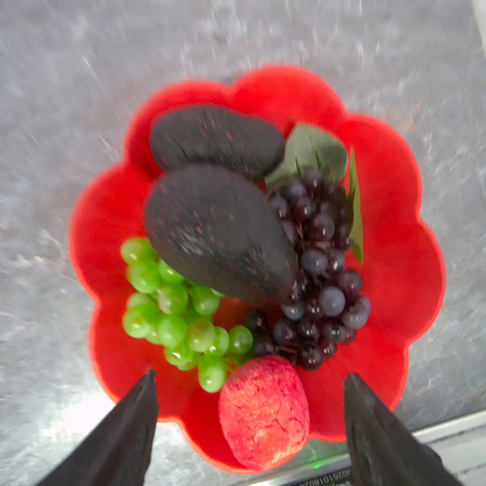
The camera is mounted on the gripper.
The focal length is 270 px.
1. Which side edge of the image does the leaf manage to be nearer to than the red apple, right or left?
Right
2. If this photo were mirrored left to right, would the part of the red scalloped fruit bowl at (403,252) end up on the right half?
No
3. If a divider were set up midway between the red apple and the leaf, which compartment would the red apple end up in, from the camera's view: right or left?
Left
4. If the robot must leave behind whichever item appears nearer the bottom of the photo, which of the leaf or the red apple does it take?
The leaf
